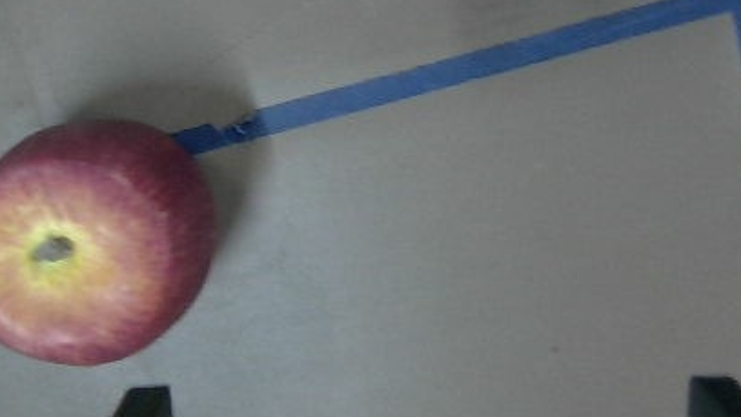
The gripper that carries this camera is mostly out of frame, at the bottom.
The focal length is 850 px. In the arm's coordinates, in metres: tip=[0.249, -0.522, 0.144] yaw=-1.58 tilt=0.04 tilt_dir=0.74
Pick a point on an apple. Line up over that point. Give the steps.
Apple: pixel (86, 241)
Where the gripper would land: (407, 223)
Gap right in the picture ≈ -0.094 m
Gap up in the picture ≈ 0.011 m, ignoring height (the point only appears below the landing spot because of the viewpoint)
Picture right, in the arm's axes = (cos(yaw), sin(yaw)) = (cos(-1.58), sin(-1.58)) = (-0.009, -1.000)
Picture up, in the arm's axes = (-sin(yaw), cos(yaw)) = (1.000, -0.009)
Move = gap right × picture right + gap up × picture up = -0.094 × (-0.009, -1.000) + 0.011 × (1.000, -0.009) = (0.012, 0.094) m
Goal = tip + move = (0.249, -0.522) + (0.012, 0.094) = (0.261, -0.428) m
Distance to move = √(0.012² + 0.094²) = 0.095 m
Lined up before the move (within 0.02 m)? 0.095 ≥ 0.02, so no
